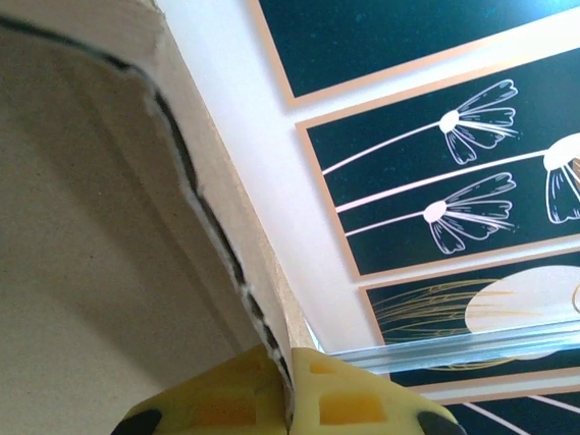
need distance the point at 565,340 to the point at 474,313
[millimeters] 188 millimeters
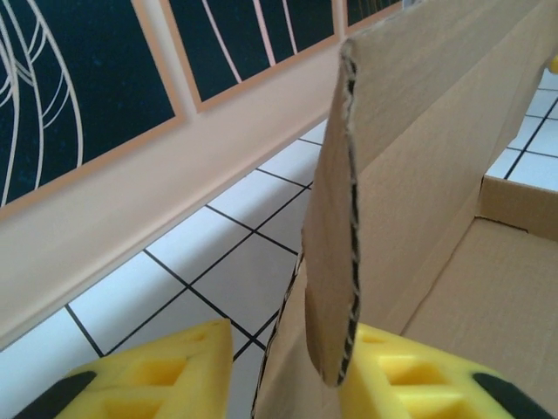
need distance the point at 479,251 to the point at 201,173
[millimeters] 359 millimeters
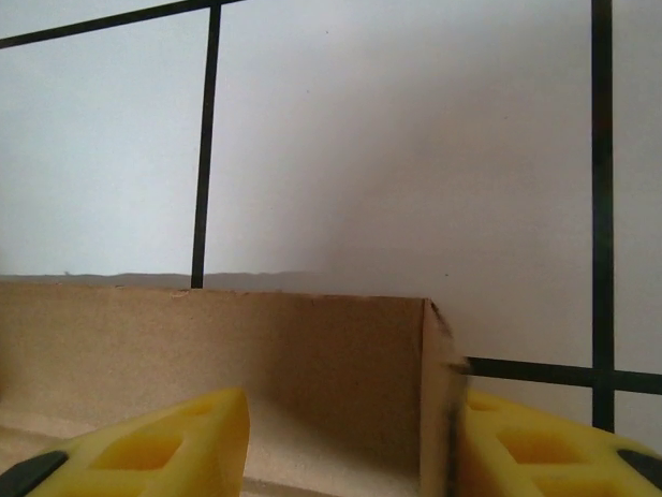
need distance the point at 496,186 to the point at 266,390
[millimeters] 75 millimeters
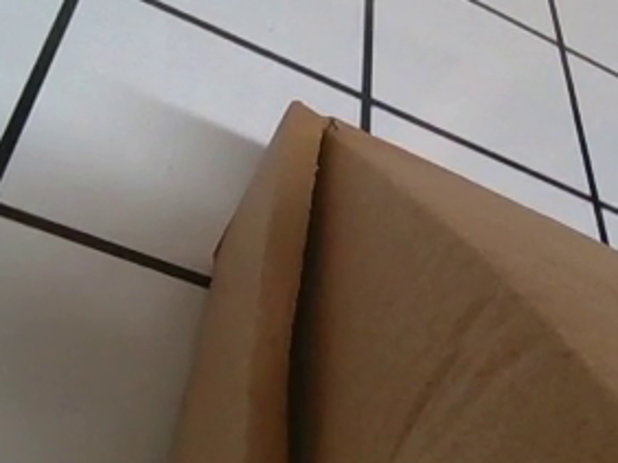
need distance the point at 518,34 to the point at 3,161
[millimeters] 248 millimeters
